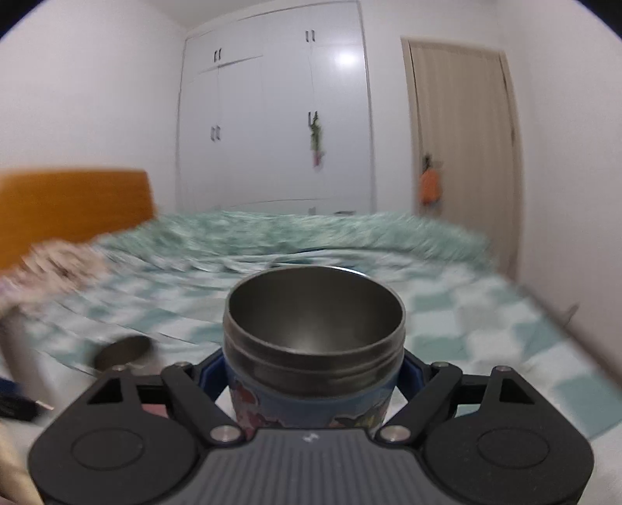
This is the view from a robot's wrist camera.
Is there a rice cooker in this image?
No
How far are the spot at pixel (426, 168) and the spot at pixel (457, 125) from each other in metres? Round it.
0.5
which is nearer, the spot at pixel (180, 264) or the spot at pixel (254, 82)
spot at pixel (180, 264)
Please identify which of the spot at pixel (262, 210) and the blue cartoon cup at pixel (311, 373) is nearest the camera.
blue cartoon cup at pixel (311, 373)
